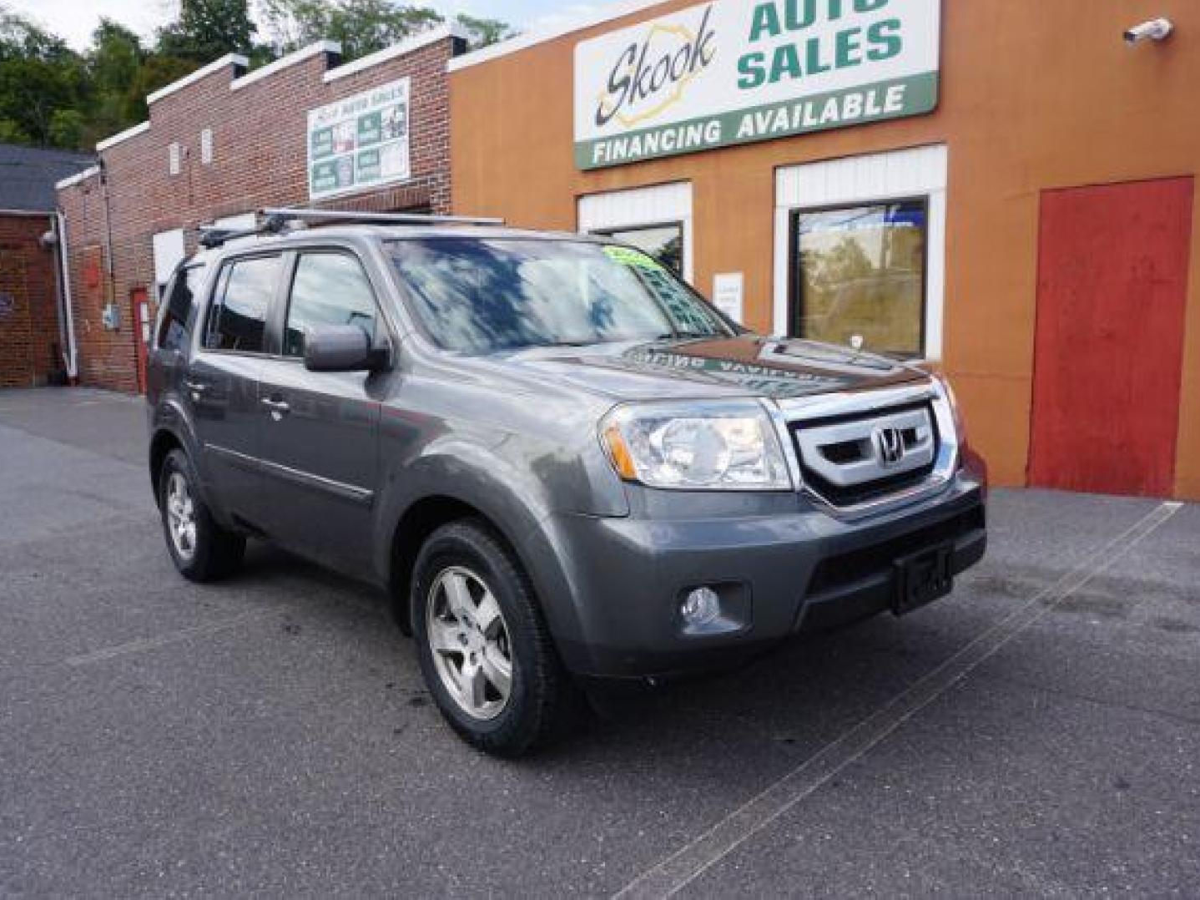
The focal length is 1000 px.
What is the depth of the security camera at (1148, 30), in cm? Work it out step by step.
Edges: (1122, 36), (1174, 27)
Actual size ≈ 34.9 cm
Size in pixels = √((1174 − 1122)² + (36 − 27)²) = 53 px
Distance = focal length × actual size / size in pixels = 1000 × 34.9 / 53 = 658.5 cm
